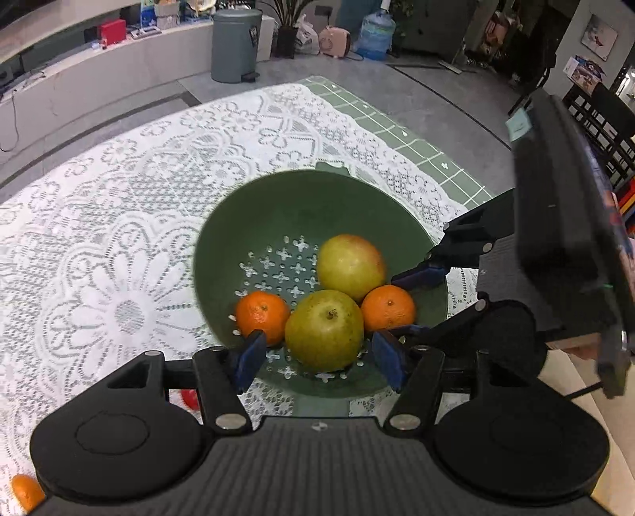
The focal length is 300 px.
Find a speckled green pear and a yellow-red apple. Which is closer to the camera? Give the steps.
Speckled green pear: at (323, 330), depth ≈ 20.4 cm
Yellow-red apple: at (350, 268), depth ≈ 24.8 cm
Comparison: 20.4 < 24.8
Closer to the camera: speckled green pear
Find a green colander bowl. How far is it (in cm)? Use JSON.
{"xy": [278, 206], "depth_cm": 27.8}
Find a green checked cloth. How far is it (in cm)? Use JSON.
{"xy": [412, 149], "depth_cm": 47.8}
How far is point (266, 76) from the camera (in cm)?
142.7
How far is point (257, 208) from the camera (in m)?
0.264
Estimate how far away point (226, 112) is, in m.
0.441
